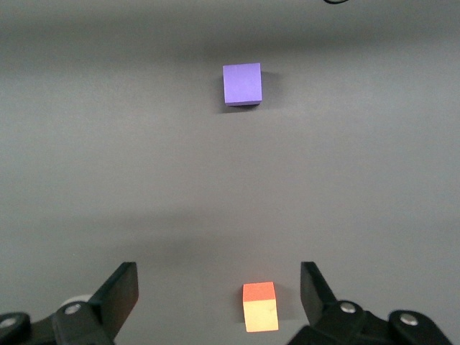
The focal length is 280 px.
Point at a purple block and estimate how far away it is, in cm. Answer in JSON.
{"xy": [241, 78], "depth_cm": 45.7}
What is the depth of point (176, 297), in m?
0.58
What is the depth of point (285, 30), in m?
0.49
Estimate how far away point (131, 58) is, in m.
0.51
